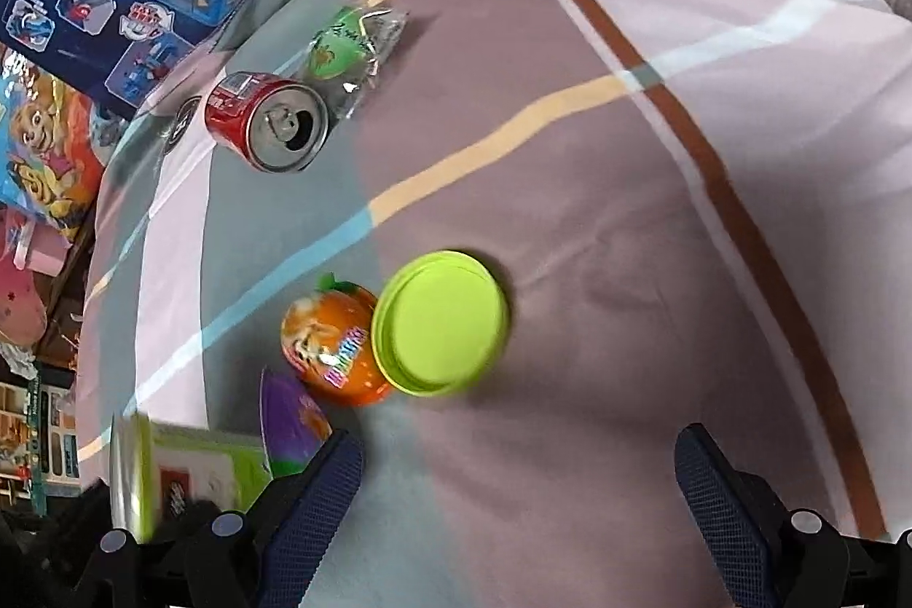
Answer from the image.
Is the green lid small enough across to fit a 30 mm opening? no
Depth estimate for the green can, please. about 119 mm
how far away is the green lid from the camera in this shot about 170 mm
